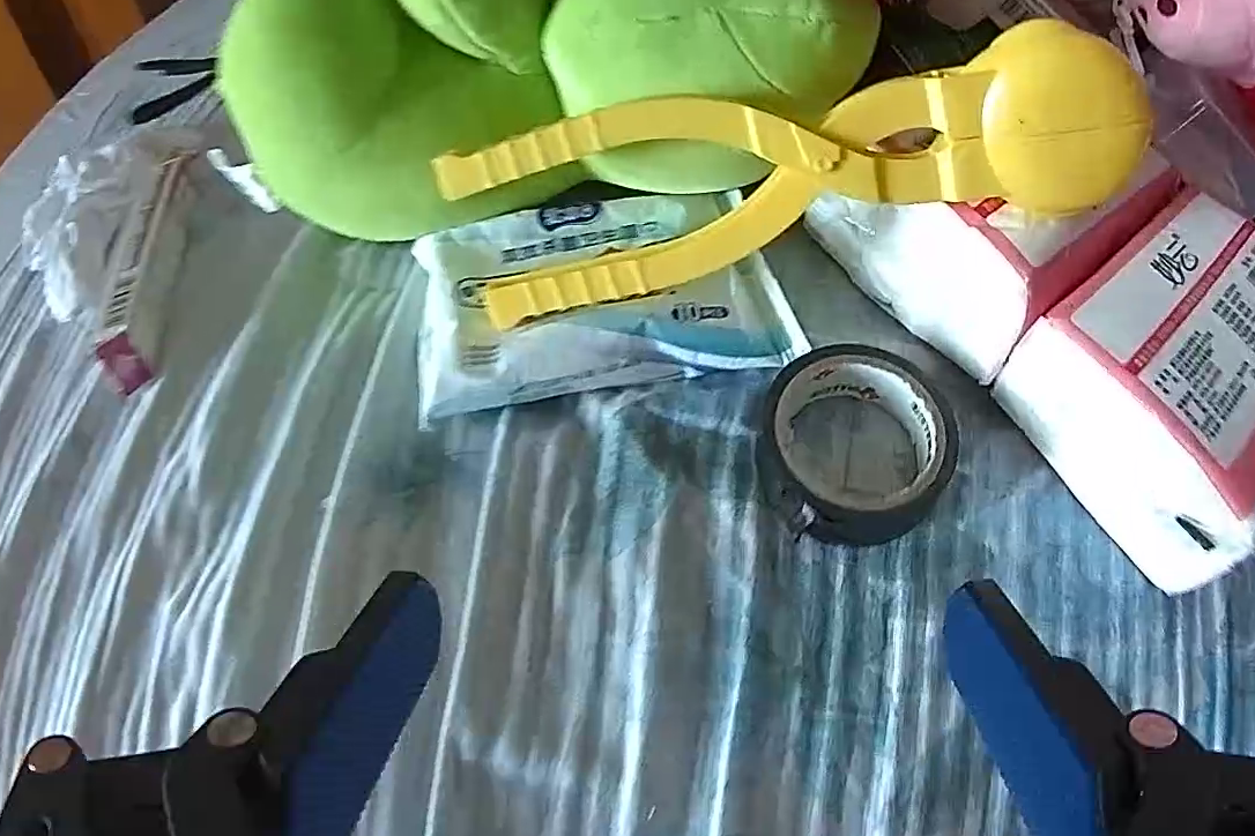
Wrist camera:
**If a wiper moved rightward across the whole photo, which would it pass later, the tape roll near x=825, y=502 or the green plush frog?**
the tape roll

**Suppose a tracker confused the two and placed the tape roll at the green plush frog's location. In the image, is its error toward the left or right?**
left

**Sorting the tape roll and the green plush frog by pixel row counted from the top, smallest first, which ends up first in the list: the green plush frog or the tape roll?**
the green plush frog

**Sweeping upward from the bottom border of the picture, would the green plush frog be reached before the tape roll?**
no

